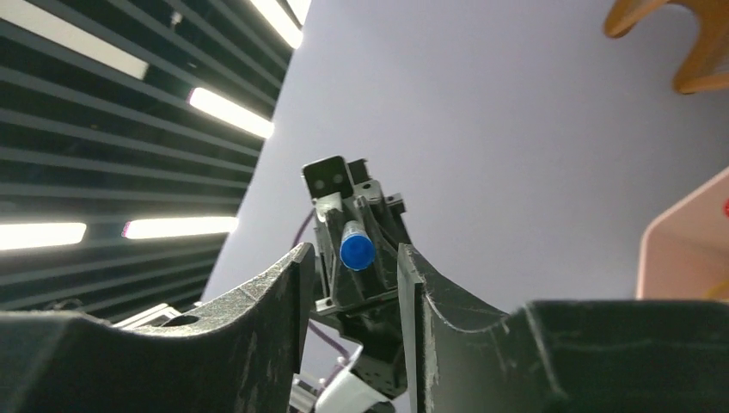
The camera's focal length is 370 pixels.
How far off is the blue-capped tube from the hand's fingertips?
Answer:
It's 4.7 cm.
